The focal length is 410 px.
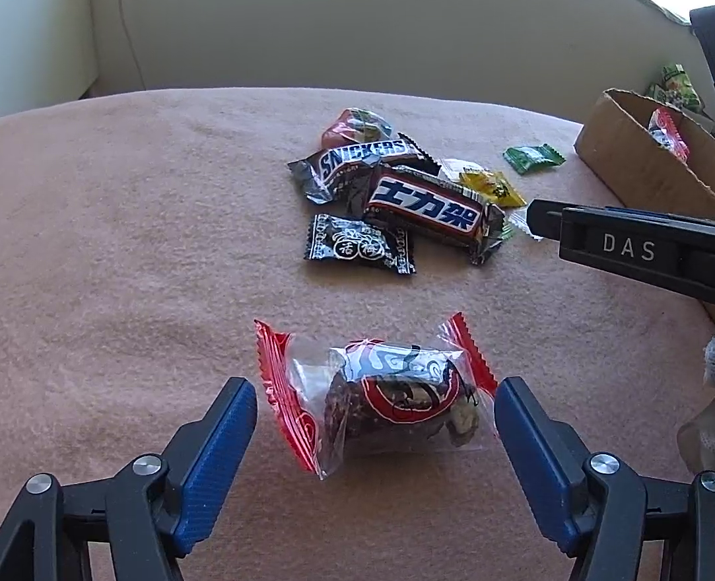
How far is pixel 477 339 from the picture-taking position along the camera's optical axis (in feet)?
0.554

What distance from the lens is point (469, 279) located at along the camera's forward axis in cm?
19.0

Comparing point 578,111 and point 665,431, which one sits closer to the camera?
point 665,431

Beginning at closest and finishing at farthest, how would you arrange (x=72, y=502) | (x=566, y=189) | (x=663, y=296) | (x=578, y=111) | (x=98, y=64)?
1. (x=72, y=502)
2. (x=663, y=296)
3. (x=566, y=189)
4. (x=98, y=64)
5. (x=578, y=111)

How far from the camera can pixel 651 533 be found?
56 mm

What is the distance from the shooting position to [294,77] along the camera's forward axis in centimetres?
63.4

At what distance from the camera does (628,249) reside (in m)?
0.106

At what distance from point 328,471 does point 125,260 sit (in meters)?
0.134

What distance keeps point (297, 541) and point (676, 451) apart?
169 mm

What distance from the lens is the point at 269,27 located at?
0.551m

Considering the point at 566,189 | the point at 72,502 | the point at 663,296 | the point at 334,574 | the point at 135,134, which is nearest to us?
the point at 72,502

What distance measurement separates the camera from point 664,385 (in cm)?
15.9

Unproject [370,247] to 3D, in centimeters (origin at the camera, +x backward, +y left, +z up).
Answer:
(-18.0, -0.6, 1.9)

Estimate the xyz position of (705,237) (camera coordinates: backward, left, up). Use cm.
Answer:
(-8.0, -9.4, 1.4)

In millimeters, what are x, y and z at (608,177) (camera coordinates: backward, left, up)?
(-261, -193, 86)

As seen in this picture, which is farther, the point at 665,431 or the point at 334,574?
the point at 665,431

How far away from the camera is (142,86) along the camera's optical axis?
22.92 inches

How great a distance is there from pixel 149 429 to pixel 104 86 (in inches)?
28.42

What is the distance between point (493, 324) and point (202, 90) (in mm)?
269

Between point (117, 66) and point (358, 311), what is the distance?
27.22 inches

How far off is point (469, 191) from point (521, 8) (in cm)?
63.7

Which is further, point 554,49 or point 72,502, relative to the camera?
point 554,49

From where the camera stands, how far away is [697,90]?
692 mm
